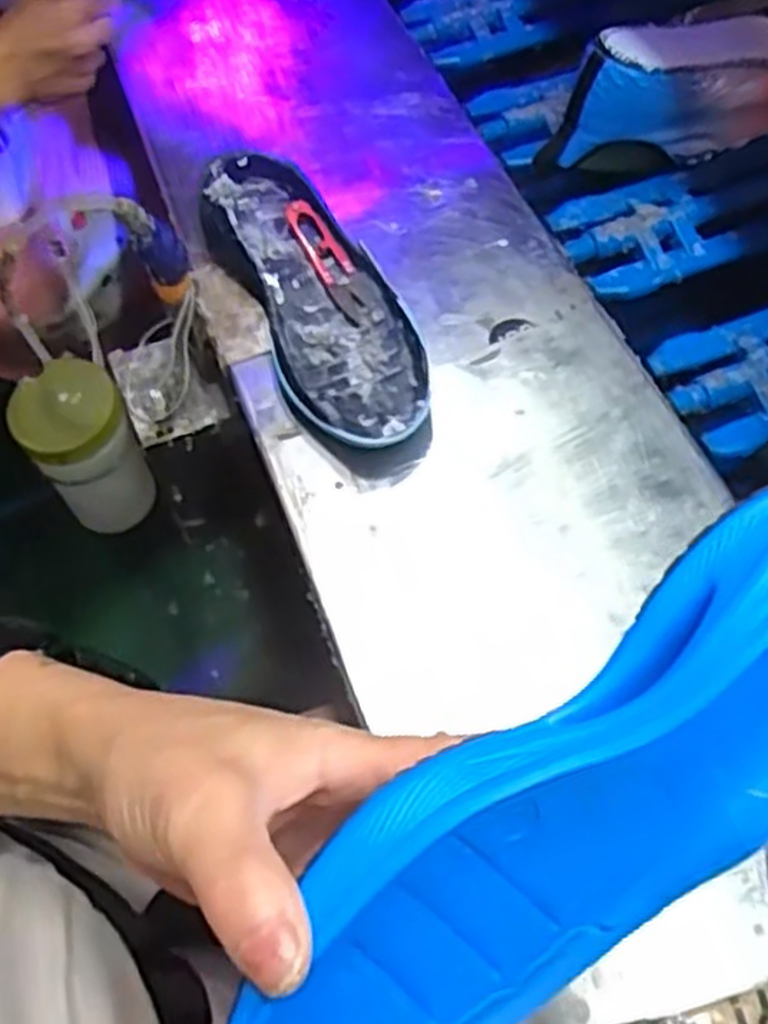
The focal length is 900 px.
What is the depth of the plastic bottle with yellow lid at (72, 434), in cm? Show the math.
Opposite edges: (40, 369), (141, 522)
Actual size ≈ 13.2 cm
Size in the image = √((141 − 40)² + (522 − 369)²) = 183 px
Depth = focal length × actual size ÷ size in the image = 900 × 13.2 ÷ 183 = 64.9 cm
